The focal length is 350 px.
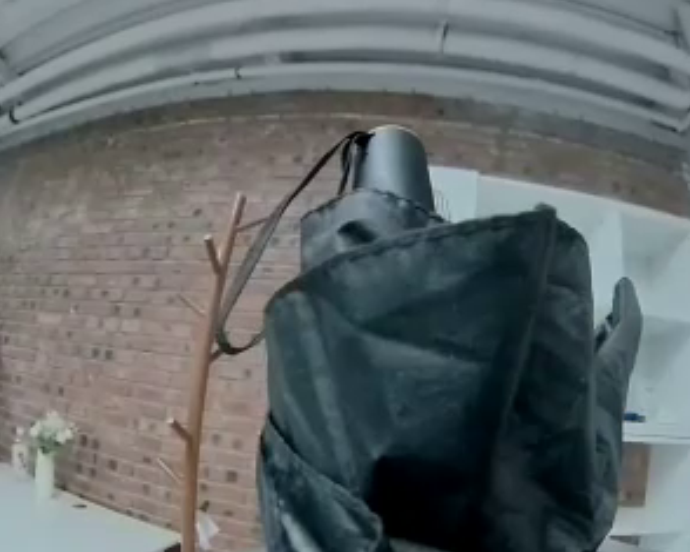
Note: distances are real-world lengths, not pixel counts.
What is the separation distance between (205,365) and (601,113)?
1778 millimetres

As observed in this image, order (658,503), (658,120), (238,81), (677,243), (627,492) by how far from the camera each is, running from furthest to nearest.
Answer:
(238,81), (658,120), (677,243), (627,492), (658,503)

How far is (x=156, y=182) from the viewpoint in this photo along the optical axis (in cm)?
160.6

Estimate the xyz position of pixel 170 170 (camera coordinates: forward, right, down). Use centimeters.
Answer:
(161.0, -77.5, -48.1)

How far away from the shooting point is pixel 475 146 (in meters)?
1.347

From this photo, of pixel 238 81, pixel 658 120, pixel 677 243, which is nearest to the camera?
pixel 677 243

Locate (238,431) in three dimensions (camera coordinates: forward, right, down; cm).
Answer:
(113.9, -38.1, 50.0)

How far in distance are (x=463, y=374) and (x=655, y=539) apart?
1223 millimetres

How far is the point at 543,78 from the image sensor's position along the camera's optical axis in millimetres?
1231

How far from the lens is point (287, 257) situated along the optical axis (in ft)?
4.323

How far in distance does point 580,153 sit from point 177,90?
74.07 inches

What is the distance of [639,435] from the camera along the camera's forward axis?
1.960 ft

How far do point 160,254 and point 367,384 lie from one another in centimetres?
157.6

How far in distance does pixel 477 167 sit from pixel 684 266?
32.05 inches

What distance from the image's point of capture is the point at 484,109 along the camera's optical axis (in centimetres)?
141.8

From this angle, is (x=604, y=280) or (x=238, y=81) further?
(x=238, y=81)

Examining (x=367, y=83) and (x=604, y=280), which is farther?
(x=367, y=83)

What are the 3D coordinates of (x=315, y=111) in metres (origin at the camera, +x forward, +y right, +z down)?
(1.560, -0.143, -0.703)

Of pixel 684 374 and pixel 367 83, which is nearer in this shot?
pixel 684 374

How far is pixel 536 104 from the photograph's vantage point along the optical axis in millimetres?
1382

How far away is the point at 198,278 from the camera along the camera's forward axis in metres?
1.374

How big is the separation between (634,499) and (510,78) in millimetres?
1612

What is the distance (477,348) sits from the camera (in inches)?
2.60
